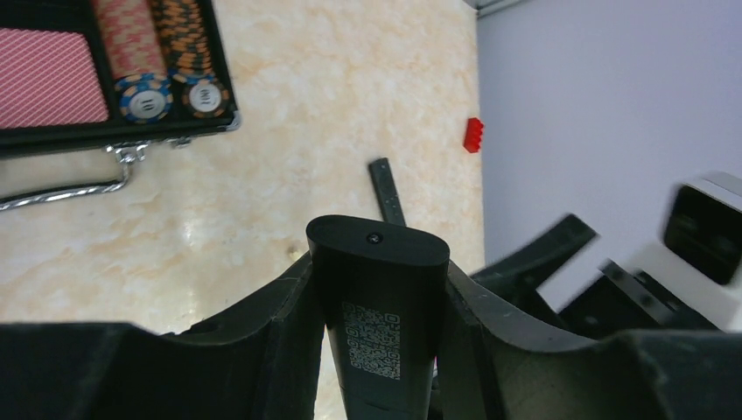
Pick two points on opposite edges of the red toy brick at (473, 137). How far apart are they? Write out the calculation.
Actual span ≈ 7.2 cm
Opposite edges: (471, 152), (476, 118)
Apparent span = √((476 - 471)² + (152 - 118)²) = 34 px
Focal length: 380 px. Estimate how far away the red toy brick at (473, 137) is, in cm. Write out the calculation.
Depth = focal length · actual span / apparent span = 380 · 7.2 / 34 = 80.5 cm
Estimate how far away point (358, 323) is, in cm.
11.3
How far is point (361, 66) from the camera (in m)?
0.54
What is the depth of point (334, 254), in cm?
10.0
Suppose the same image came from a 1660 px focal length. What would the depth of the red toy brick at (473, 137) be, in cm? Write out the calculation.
Depth = focal length · actual span / apparent span = 1660 · 7.2 / 34 = 351.5 cm
